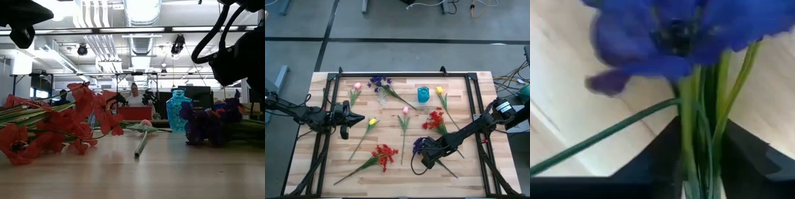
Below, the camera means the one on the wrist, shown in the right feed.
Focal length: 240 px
(1) Pixel (721, 4) is how far from the camera? Answer in centimeters.
Solution: It's roughly 7.2 cm from the lens.
(2) How distant is pixel (534, 23) from pixel (543, 114)? Answer in centimeters.
Solution: About 4.7 cm.
(3) is pixel (688, 179) behind pixel (543, 114) depth-wise
Write 1 for yes and 0 for no.
Solution: 0
(4) Pixel (688, 179) is how far from pixel (736, 194)? Answer in centimeters.
Solution: roughly 2.6 cm
